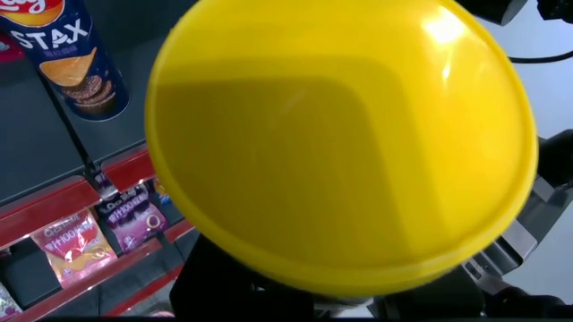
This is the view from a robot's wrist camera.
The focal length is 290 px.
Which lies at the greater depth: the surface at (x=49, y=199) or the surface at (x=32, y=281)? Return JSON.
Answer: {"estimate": "surface at (x=32, y=281)"}
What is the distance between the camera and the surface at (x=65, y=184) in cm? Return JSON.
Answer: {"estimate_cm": 30.3}
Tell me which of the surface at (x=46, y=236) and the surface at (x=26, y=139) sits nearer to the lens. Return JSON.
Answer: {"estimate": "surface at (x=26, y=139)"}
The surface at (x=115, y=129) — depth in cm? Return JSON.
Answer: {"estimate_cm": 33.8}
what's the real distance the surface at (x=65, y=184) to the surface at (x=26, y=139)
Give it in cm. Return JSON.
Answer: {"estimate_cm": 7.4}
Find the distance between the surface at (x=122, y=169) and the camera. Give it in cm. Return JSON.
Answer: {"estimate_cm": 33.2}
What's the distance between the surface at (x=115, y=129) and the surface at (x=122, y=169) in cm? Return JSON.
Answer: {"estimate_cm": 4.8}
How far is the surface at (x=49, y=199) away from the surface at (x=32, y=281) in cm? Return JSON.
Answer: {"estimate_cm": 46.3}
